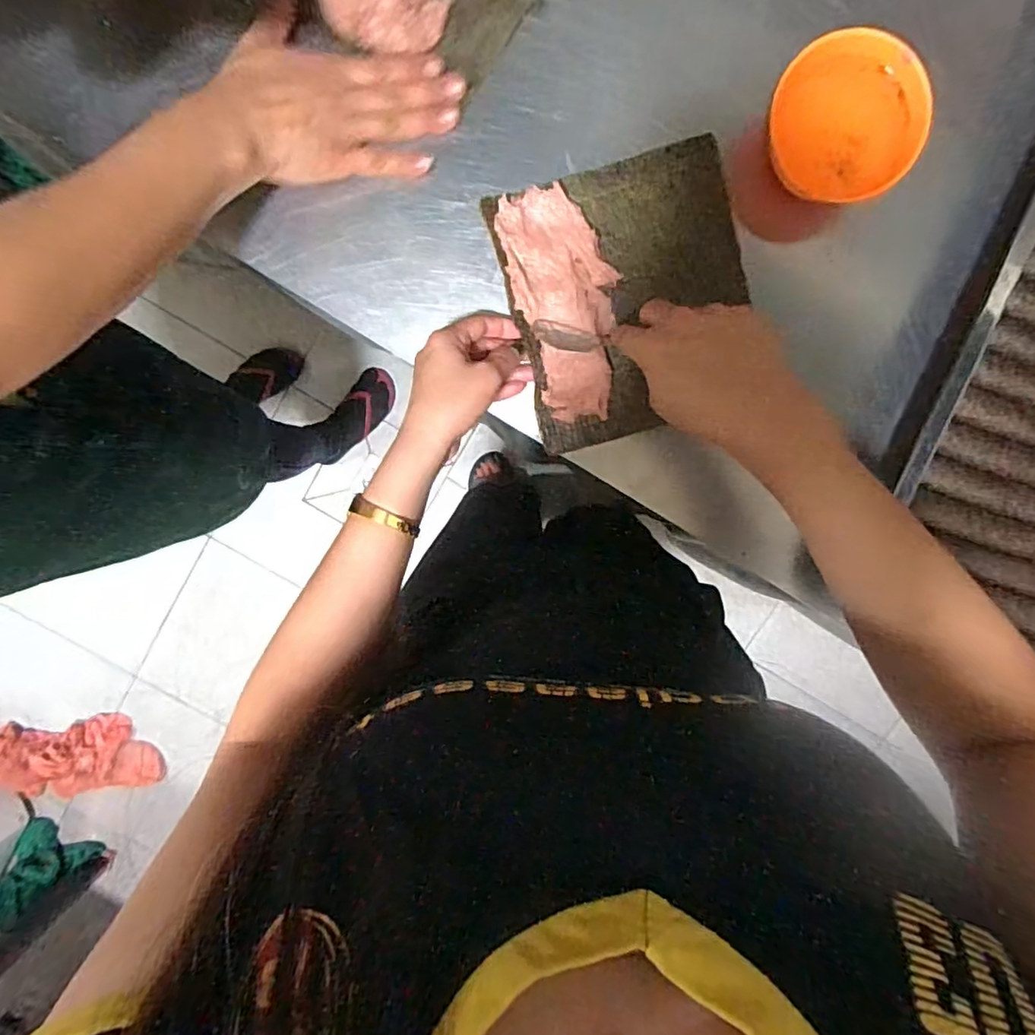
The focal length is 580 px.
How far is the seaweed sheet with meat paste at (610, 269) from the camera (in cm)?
45.6
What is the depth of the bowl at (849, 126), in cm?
41.9
